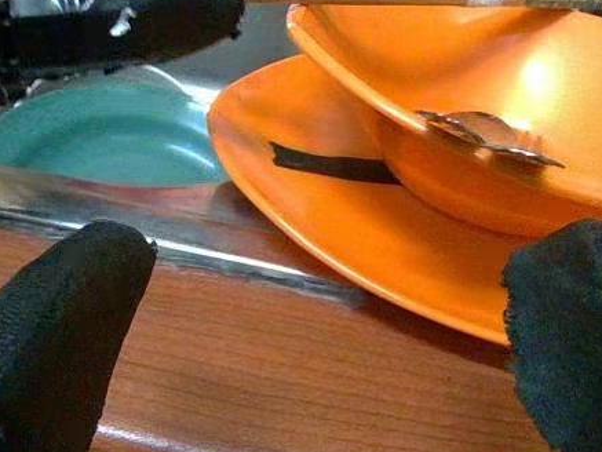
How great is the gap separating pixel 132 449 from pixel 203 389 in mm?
24

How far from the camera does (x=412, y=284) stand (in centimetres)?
17.9

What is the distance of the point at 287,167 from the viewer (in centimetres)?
22.2

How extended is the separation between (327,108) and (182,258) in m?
0.113

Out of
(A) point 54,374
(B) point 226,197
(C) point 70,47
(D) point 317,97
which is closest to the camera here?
(A) point 54,374

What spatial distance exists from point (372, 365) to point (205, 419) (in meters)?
0.052

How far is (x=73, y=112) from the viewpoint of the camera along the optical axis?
43.1cm

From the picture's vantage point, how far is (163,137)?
0.449 m

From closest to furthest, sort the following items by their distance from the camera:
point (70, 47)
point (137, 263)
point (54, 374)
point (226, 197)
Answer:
point (54, 374), point (137, 263), point (70, 47), point (226, 197)

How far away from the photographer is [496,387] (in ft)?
0.557

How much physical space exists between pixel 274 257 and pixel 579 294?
0.125m

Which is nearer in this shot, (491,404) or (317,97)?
(491,404)

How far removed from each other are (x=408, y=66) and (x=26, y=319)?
23.9cm

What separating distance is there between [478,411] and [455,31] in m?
0.193

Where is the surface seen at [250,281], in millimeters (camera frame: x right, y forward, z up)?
(-18, 190, -19)

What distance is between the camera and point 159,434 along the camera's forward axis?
14.6 cm

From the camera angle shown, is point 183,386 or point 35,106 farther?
point 35,106

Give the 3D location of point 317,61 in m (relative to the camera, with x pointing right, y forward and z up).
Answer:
(0.005, 0.160, 0.048)

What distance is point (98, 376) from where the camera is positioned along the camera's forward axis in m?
0.081

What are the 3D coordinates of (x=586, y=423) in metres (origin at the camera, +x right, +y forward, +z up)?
(0.038, 0.077, -0.026)

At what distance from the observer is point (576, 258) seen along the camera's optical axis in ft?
0.280

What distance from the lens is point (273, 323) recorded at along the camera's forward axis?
0.178 metres
